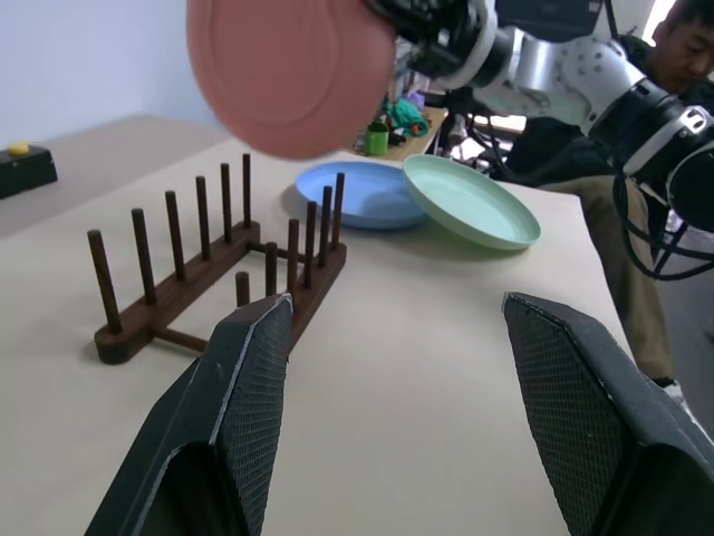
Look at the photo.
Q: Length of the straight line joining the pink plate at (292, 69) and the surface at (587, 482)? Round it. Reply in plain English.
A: The pink plate at (292, 69) and the surface at (587, 482) sit about 34 cm from each other.
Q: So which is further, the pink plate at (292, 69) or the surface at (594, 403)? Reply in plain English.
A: Of the pink plate at (292, 69) and the surface at (594, 403), the one with the larger depth is the pink plate at (292, 69).
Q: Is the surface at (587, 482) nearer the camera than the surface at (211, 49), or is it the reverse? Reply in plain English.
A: From the camera's viewpoint, the closer of the surface at (587, 482) and the surface at (211, 49) is the surface at (587, 482).
